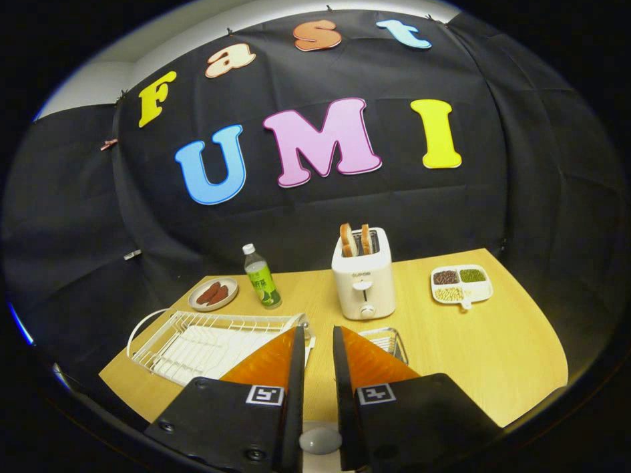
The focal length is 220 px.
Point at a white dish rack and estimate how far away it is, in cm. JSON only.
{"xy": [200, 343], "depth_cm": 44.5}
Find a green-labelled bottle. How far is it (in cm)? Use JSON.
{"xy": [257, 270], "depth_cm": 53.2}
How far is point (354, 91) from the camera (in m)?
0.580
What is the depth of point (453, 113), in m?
0.556
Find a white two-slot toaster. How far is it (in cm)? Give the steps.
Pixel: (360, 271)
Edge pixels: (335, 278), (392, 270)
Apparent span = √((392 − 335)² + (278 − 270)²) = 58 px
Physical span ≈ 11.1 cm
Distance from the camera = focal length × physical span / apparent span = 220 × 11.1 / 58 = 42.1 cm
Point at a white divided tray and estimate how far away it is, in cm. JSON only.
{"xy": [477, 290], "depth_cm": 40.8}
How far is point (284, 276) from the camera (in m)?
0.761
